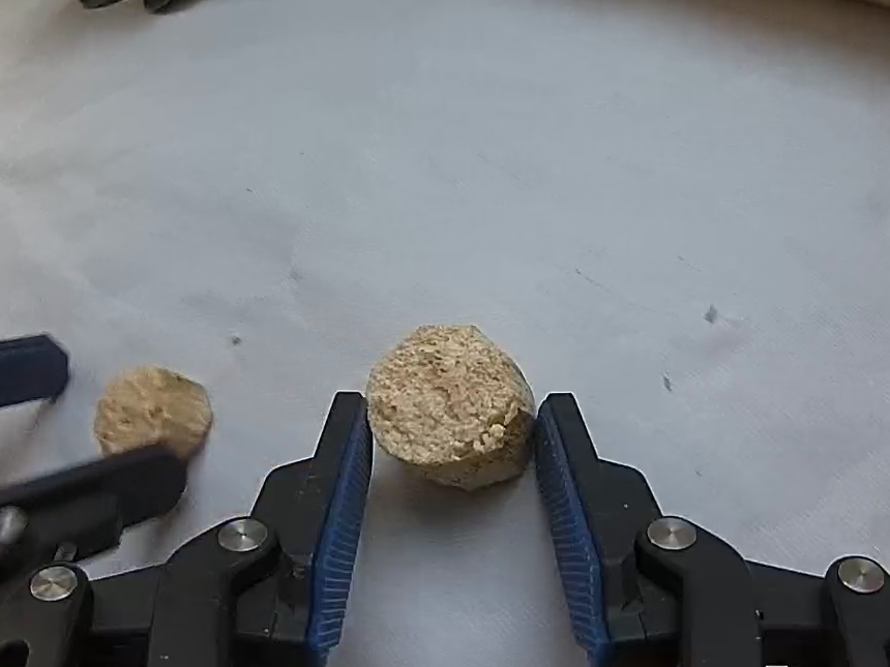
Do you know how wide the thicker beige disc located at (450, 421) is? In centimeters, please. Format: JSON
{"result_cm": 3.2}

